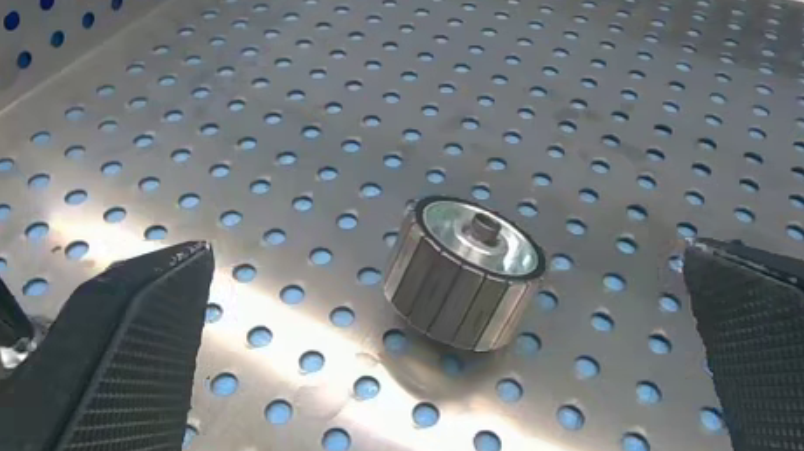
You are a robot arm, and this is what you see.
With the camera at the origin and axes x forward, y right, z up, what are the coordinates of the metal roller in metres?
(0.164, 0.023, -0.021)
